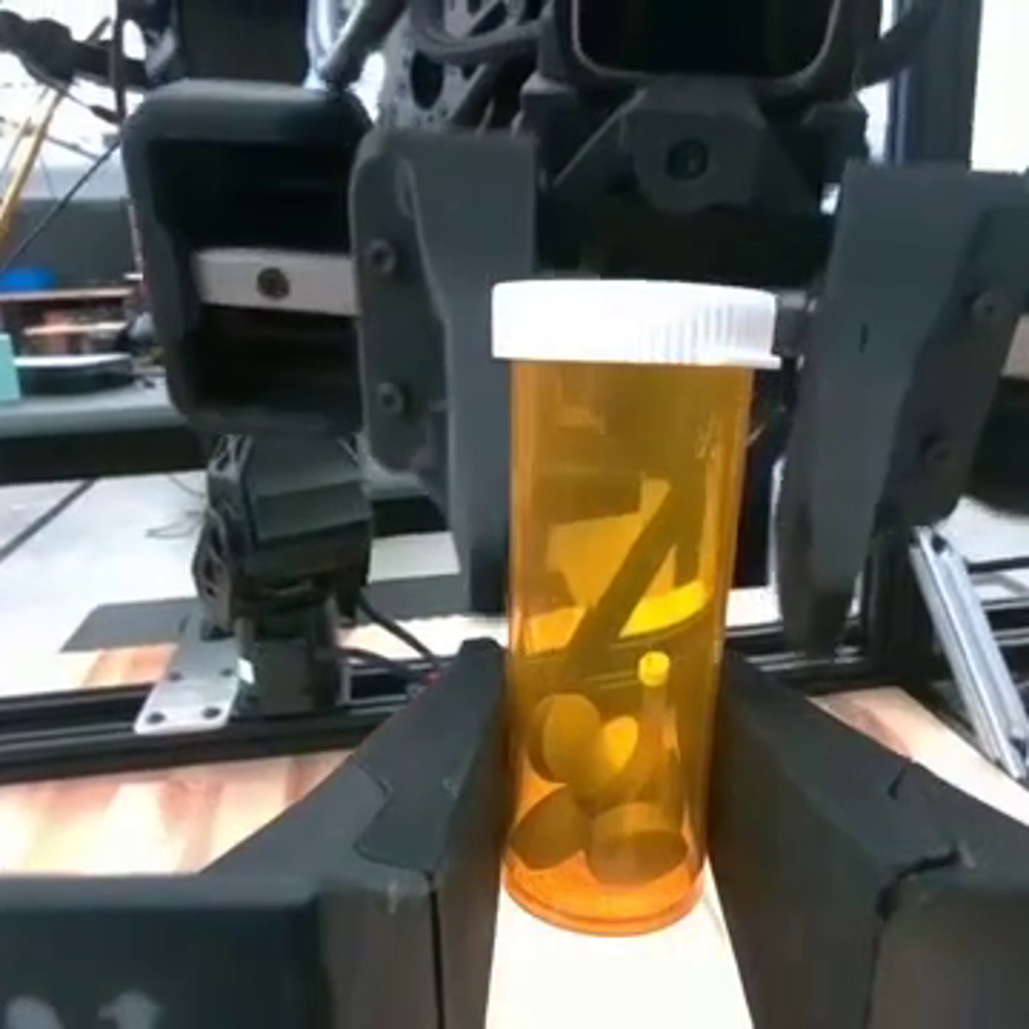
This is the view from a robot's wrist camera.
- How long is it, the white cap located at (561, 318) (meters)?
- About 0.025 metres
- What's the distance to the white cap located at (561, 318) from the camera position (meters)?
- About 0.081 metres
